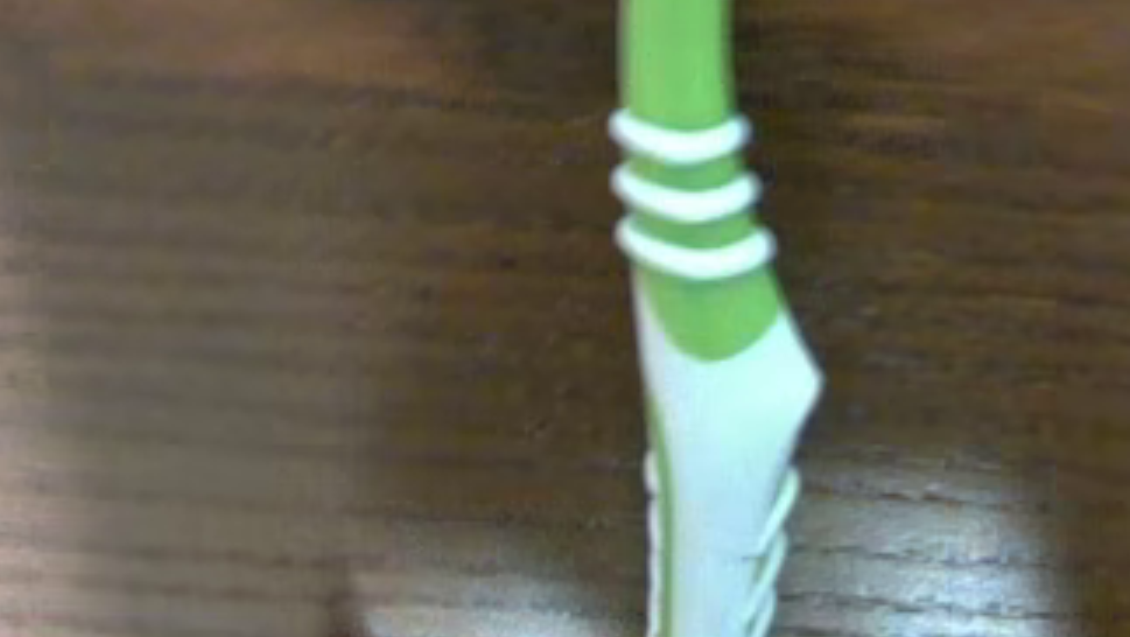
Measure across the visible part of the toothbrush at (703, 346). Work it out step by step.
Actual size ≈ 1.1 cm
Edge pixels: (638, 346), (802, 346)
Apparent size = 802 - 638 = 164 px
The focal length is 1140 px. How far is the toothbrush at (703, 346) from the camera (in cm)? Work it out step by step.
Depth = focal length * actual size / apparent size = 1140 * 1.1 / 164 = 7.6 cm
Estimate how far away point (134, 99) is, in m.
0.076
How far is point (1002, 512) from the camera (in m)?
0.088
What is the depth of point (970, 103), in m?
0.076
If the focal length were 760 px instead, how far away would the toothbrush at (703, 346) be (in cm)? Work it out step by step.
Depth = focal length * actual size / apparent size = 760 * 1.1 / 164 = 5.1 cm
